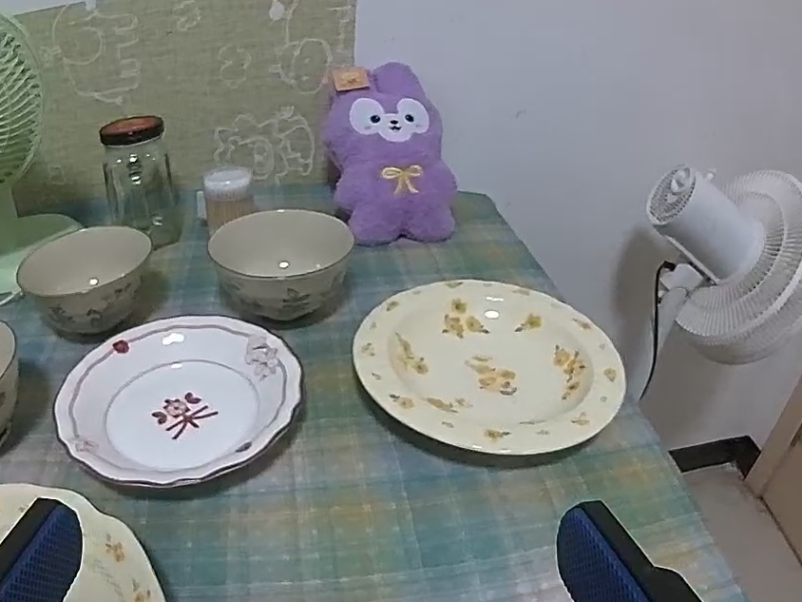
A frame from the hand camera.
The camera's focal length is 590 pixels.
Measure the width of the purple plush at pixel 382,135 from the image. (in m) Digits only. 0.118
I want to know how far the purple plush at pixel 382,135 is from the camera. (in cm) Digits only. 60.2
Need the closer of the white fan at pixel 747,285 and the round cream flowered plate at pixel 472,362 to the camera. round cream flowered plate
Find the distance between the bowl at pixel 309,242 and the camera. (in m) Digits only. 0.530
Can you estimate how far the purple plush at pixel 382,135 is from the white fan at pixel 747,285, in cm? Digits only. 50.4
